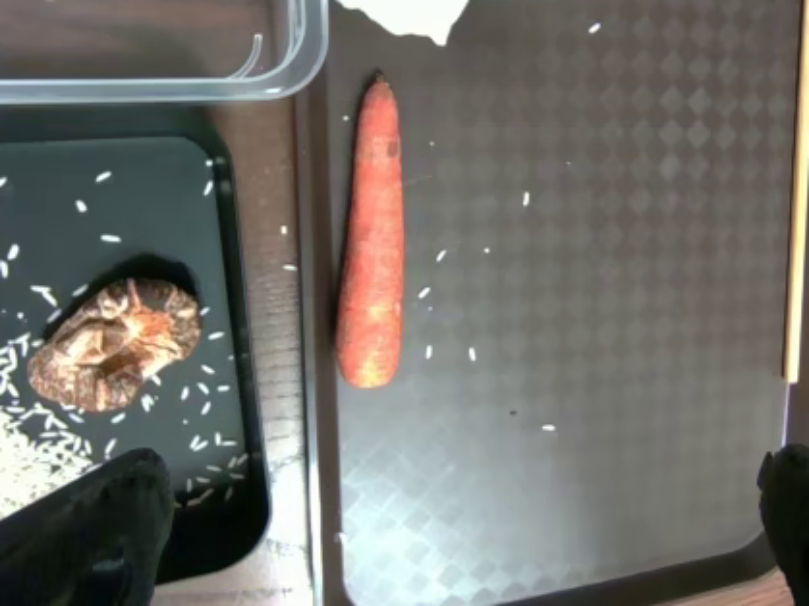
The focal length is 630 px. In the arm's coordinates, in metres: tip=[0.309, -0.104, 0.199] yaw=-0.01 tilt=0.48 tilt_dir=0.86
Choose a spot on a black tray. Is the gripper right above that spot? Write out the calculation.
Black tray: at (537, 471)
Where the gripper would land: (326, 291)
Error right in the picture ≈ 0.111 m
Error up in the picture ≈ -0.102 m
Picture right, in the arm's axes = (cos(yaw), sin(yaw)) = (cos(-0.01), sin(-0.01)) = (1.000, -0.010)
Picture up, in the arm's axes = (-sin(yaw), cos(yaw)) = (0.010, 1.000)
Move = error right × picture right + error up × picture up = 0.111 × (1.000, -0.010) + (-0.102) × (0.010, 1.000) = (0.110, -0.103) m
Goal = tip + move = (0.309, -0.104) + (0.110, -0.103) = (0.419, -0.207) m
Length of the move = √(0.110² + (-0.103)²) = 0.151 m
Lined up (within 0.02 m)? 0.151 ≥ 0.02, so no
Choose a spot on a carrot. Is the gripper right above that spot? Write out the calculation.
Carrot: at (367, 334)
Where the gripper would land: (326, 291)
Error right in the picture ≈ 0.016 m
Error up in the picture ≈ -0.017 m
Picture right, in the arm's axes = (cos(yaw), sin(yaw)) = (cos(-0.01), sin(-0.01)) = (1.000, -0.010)
Picture up, in the arm's axes = (-sin(yaw), cos(yaw)) = (0.010, 1.000)
Move = error right × picture right + error up × picture up = 0.016 × (1.000, -0.010) + (-0.017) × (0.010, 1.000) = (0.016, -0.017) m
Goal = tip + move = (0.309, -0.104) + (0.016, -0.017) = (0.325, -0.121) m
Length of the move = √(0.016² + (-0.017)²) = 0.023 m
Lined up (within 0.02 m)? 0.023 ≥ 0.02, so no
